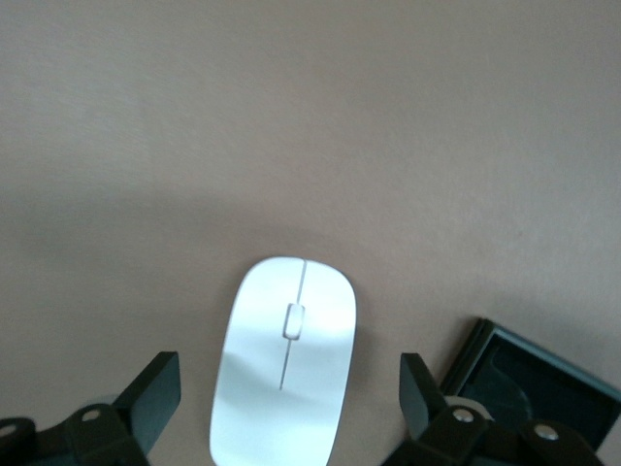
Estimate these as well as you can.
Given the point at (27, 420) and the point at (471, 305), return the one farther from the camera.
the point at (471, 305)

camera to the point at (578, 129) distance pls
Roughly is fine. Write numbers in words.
eighteen centimetres

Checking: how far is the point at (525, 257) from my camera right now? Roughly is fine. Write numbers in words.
eighteen centimetres

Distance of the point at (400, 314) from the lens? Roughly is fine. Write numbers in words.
eighteen centimetres

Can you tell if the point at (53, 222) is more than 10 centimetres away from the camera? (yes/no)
yes

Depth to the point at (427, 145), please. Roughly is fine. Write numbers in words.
eighteen centimetres

